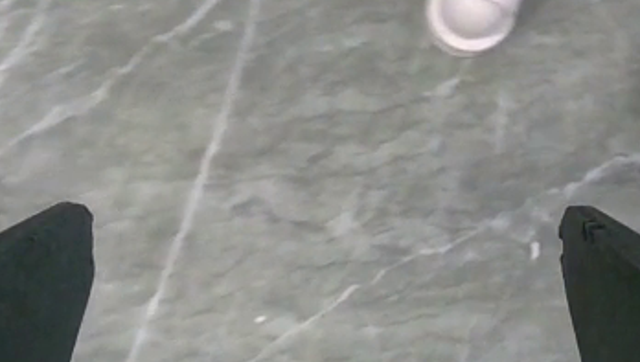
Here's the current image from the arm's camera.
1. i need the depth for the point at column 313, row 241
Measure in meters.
0.372 m from the camera.
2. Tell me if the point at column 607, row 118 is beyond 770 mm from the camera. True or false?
False.
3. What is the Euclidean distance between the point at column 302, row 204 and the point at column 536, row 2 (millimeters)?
My estimate is 142 mm.
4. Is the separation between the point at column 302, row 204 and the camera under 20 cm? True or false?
False.
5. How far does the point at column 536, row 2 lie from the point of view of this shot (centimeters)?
About 35.6 cm from the camera.
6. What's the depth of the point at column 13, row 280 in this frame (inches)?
The camera is 4.7 in from the point at column 13, row 280.
